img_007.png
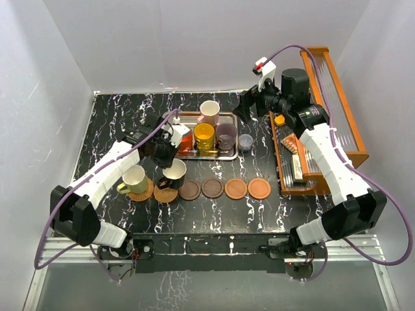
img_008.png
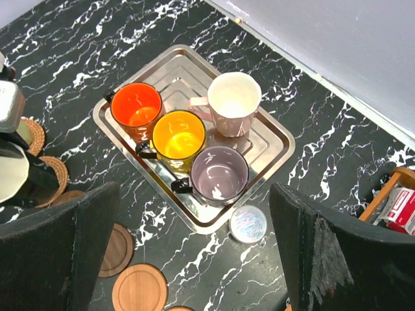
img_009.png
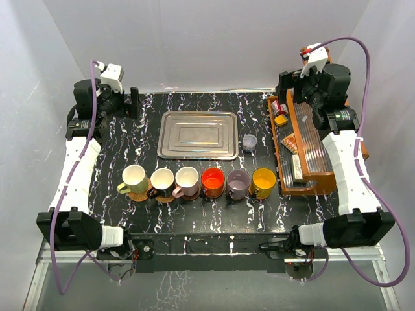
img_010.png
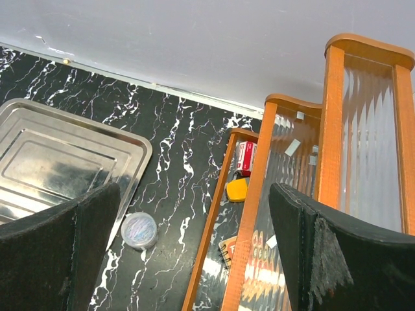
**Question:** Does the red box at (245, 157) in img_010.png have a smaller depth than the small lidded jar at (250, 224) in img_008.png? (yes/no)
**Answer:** No

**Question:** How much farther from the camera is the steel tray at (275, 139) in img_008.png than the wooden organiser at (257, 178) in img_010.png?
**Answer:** 115 millimetres

